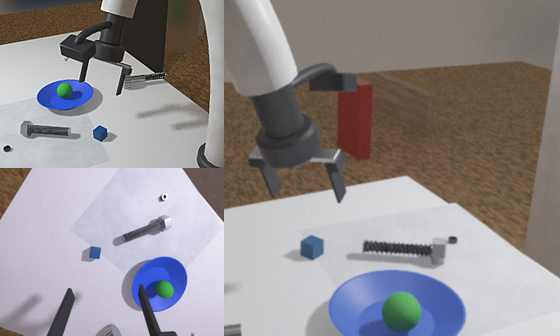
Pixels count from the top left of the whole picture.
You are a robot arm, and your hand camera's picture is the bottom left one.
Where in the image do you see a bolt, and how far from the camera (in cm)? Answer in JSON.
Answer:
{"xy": [160, 224], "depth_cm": 20.3}

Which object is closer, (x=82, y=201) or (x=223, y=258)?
(x=82, y=201)

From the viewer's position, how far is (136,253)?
233 mm

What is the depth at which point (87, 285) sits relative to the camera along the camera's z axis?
23.0 centimetres

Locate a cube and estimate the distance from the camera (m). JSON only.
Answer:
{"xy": [94, 252], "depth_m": 0.195}

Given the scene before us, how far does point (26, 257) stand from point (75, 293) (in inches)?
5.26

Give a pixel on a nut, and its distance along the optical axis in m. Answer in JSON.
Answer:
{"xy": [165, 197], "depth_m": 0.214}

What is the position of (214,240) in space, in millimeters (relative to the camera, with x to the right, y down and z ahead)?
(291, -33, 260)

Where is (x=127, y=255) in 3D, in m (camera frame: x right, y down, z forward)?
(0.038, 0.009, 0.230)

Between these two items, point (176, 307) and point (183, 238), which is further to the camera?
point (176, 307)

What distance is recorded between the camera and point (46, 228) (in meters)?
0.194

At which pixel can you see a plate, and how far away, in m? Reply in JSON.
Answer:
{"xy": [157, 273], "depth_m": 0.248}

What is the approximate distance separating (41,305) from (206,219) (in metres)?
0.473

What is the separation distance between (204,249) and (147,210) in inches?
8.05

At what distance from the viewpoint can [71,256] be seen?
0.212m

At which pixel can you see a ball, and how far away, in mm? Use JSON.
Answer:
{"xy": [164, 289], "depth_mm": 215}

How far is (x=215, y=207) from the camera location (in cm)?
59.0

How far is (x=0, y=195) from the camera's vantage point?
84.0cm

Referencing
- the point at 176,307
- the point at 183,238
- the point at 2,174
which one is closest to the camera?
the point at 183,238

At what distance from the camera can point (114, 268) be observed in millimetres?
232

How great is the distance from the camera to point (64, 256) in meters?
0.210

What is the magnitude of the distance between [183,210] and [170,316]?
12.30 inches
